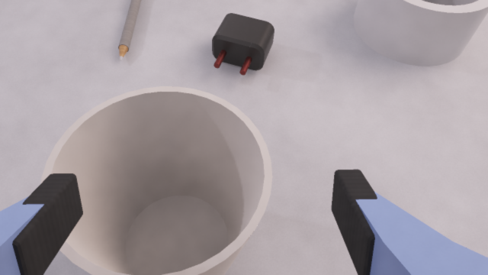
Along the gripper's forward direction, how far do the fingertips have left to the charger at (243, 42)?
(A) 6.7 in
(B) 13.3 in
A
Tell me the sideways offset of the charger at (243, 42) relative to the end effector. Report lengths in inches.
right: 0.5 in
